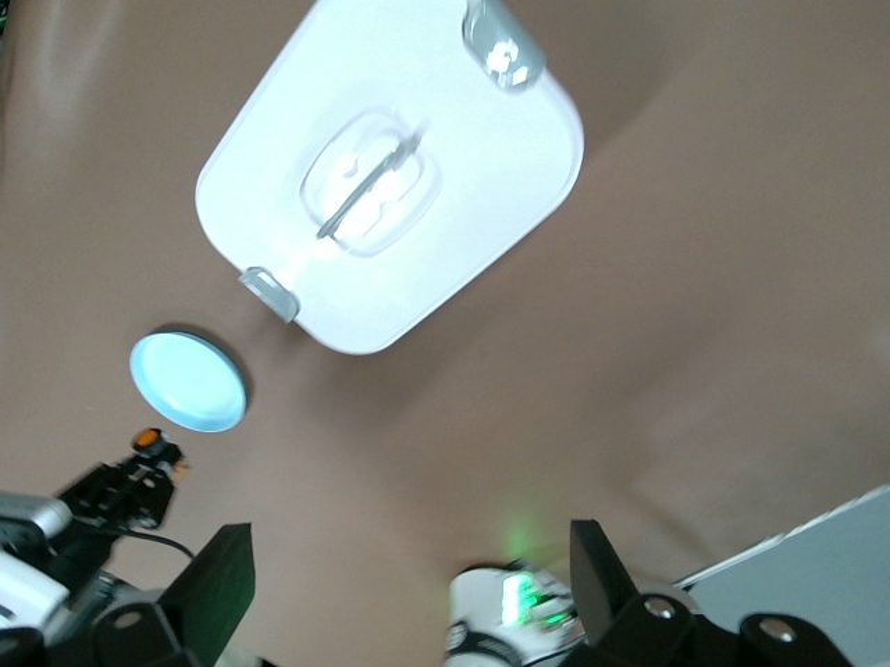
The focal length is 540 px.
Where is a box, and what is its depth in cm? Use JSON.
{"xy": [487, 154], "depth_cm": 43.2}
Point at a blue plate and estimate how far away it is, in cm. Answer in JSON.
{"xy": [188, 380], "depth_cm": 83.3}
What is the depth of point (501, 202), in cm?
45.0
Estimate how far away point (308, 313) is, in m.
0.541
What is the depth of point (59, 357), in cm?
86.9
